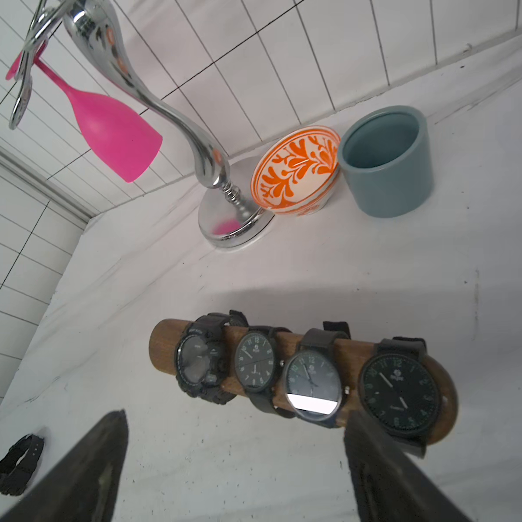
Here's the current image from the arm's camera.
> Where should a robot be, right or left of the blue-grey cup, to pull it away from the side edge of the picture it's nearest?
Left.
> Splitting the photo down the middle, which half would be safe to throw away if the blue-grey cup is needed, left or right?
Left.
